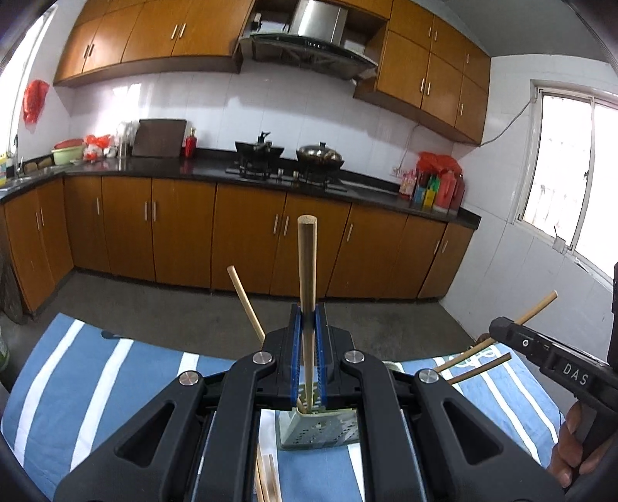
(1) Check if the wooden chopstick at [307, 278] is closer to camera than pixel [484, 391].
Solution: yes
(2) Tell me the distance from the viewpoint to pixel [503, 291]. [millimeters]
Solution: roughly 1307 mm
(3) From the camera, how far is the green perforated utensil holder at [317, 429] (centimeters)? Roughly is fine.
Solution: roughly 21 cm
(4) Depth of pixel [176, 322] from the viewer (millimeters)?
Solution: roughly 1142 mm
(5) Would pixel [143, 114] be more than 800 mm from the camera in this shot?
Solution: yes
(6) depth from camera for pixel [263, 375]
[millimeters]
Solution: roughly 70 mm
